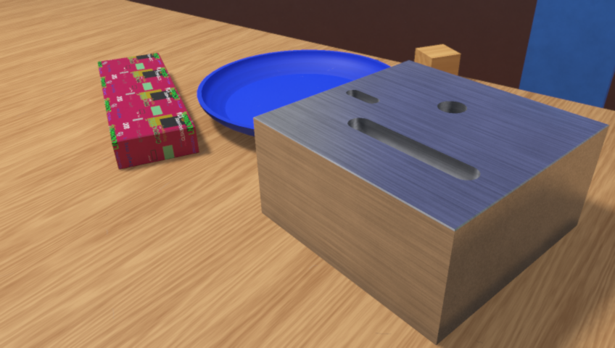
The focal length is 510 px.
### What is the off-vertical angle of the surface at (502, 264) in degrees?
Approx. 0°

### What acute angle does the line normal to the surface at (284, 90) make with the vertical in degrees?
Approx. 0°

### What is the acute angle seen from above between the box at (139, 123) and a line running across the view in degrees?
Approx. 68°

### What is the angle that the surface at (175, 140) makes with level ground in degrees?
Approx. 90°

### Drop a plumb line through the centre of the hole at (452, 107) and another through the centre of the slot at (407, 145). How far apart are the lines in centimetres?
Approx. 5.3 cm

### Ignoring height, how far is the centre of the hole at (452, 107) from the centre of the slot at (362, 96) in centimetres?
Approx. 5.1 cm

